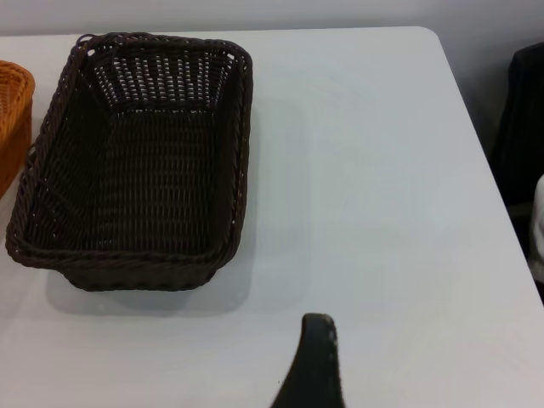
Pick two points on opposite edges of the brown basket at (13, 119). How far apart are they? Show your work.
Physical span ≈ 13.0 cm
Edge pixels: (17, 65), (17, 174)
Span in the image = 174 − 65 = 109 px
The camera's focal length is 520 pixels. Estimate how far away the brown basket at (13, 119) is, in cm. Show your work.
Depth = focal length × physical span ÷ span in the image = 520 × 13.0 ÷ 109 = 62.0 cm
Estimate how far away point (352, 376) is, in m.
0.470
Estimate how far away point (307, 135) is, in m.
0.639
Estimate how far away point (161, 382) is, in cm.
46.5
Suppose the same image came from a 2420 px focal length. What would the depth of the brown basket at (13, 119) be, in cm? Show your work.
Depth = focal length × physical span ÷ span in the image = 2420 × 13.0 ÷ 109 = 288.6 cm
